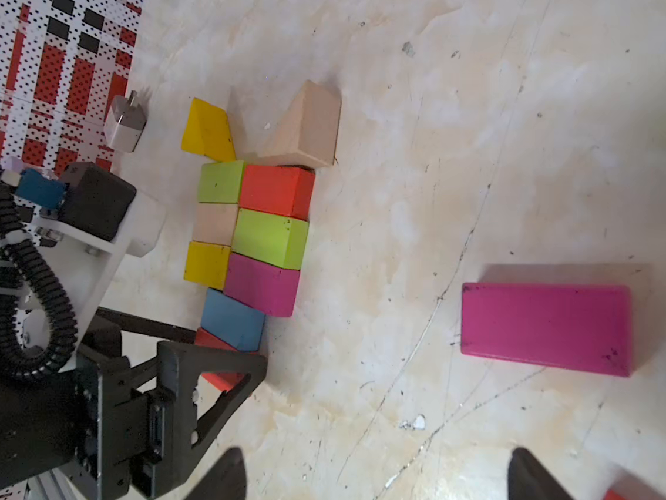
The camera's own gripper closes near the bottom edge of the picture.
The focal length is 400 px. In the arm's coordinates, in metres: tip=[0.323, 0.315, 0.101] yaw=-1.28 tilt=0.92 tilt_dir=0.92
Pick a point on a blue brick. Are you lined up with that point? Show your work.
Blue brick: at (231, 321)
Spot straight below the gripper: (506, 424)
Gap right in the image ≈ -0.182 m
Gap up in the image ≈ 0.046 m
Image right, in the arm's axes = (cos(yaw), sin(yaw)) = (cos(-1.28), sin(-1.28)) = (0.287, -0.958)
Image up, in the arm's axes = (-sin(yaw), cos(yaw)) = (0.958, 0.287)
Move = gap right × image right + gap up × image up = -0.182 × (0.287, -0.958) + 0.046 × (0.958, 0.287) = (-0.008, 0.188) m
Target = tip + move = (0.323, 0.315) + (-0.008, 0.188) = (0.315, 0.503) m
Distance to move = √((-0.008)² + 0.188²) = 0.188 m
Lined up (within 0.02 m)? 0.188 ≥ 0.02, so no
